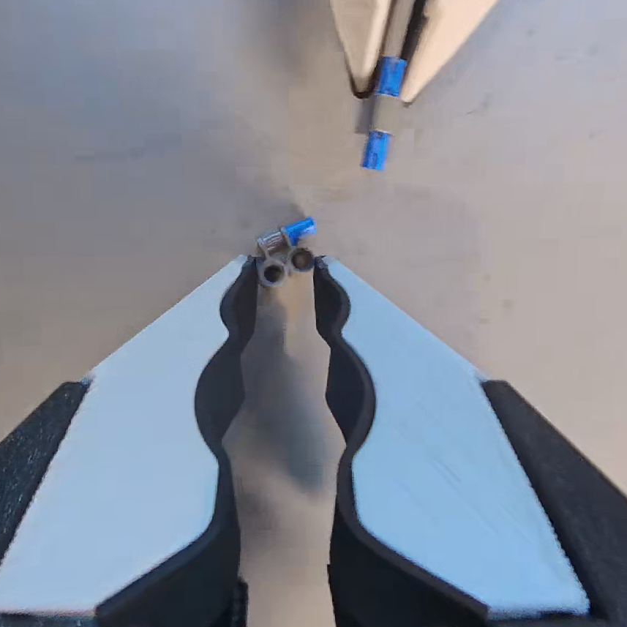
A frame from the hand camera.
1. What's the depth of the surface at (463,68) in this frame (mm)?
It's roughly 172 millimeters from the lens.
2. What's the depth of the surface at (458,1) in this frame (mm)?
It's roughly 123 millimeters from the lens.
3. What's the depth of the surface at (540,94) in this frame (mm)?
It's roughly 174 millimeters from the lens.
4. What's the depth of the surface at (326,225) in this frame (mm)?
It's roughly 164 millimeters from the lens.
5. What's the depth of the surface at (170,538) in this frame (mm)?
It's roughly 69 millimeters from the lens.
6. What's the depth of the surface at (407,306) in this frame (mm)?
It's roughly 164 millimeters from the lens.
